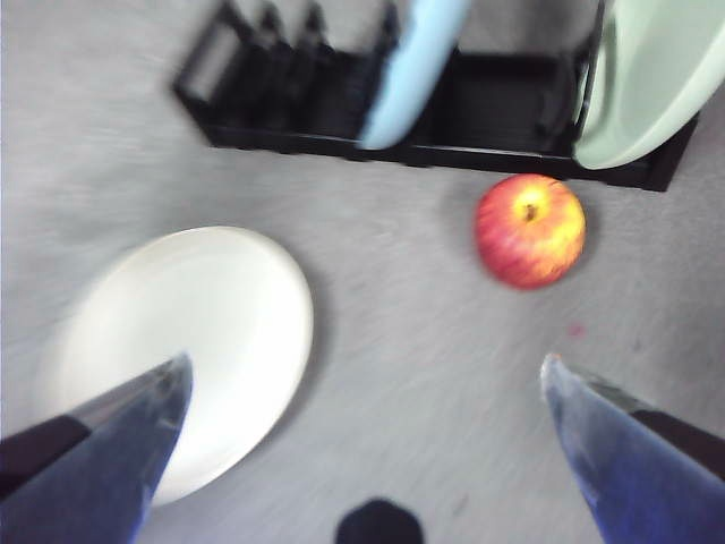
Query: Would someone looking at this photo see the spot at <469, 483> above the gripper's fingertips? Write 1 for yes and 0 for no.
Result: 0.
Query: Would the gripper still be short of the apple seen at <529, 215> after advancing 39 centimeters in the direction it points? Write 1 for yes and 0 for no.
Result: 0
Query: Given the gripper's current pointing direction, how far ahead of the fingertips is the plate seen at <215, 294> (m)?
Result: 0.268 meters from the fingertips.
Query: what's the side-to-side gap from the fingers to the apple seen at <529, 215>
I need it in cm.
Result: Should be 9.9 centimeters right.
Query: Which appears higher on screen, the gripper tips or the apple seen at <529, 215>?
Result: The apple seen at <529, 215> is higher in the picture.
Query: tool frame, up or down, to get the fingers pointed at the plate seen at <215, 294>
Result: Go down.
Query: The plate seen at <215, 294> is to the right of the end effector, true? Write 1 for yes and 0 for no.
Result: 0
